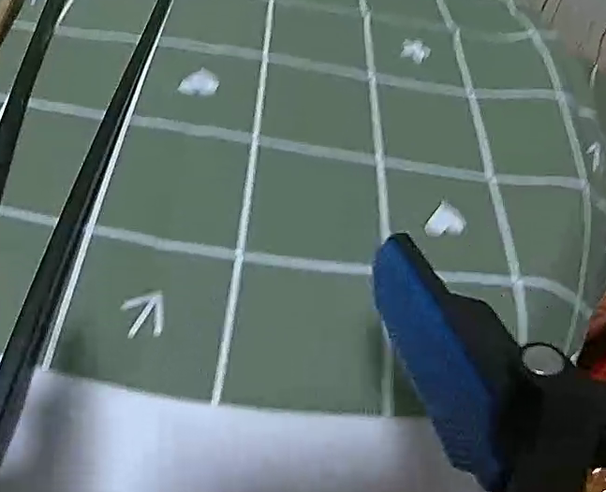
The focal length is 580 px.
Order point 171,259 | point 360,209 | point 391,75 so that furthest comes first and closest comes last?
1. point 391,75
2. point 360,209
3. point 171,259

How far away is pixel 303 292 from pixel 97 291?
0.062m

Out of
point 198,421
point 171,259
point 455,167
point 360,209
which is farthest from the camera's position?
point 455,167

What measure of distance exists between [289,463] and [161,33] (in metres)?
0.186

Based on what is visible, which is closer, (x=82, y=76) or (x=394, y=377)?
(x=394, y=377)

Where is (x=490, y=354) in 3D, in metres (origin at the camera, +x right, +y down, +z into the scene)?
(0.031, 0.019, 0.090)

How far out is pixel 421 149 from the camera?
0.226m

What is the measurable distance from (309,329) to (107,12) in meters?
0.173

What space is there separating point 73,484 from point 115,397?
0.093ft

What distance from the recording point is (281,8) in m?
0.264

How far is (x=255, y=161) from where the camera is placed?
0.206 meters

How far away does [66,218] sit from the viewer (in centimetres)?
17.5

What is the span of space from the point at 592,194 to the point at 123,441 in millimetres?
208

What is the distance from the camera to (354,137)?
22.2 centimetres

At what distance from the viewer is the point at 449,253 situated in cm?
19.9

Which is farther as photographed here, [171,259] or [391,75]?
[391,75]

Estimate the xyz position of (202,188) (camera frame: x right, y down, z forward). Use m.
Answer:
(-0.034, -0.020, 0.194)

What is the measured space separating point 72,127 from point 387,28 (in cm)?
16.3

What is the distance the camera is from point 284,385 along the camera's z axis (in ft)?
0.533

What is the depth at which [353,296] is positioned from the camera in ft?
0.601

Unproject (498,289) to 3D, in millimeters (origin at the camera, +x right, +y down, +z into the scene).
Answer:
(68, 18, 194)

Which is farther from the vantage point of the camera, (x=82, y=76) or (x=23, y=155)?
(x=82, y=76)

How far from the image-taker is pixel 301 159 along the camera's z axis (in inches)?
8.31
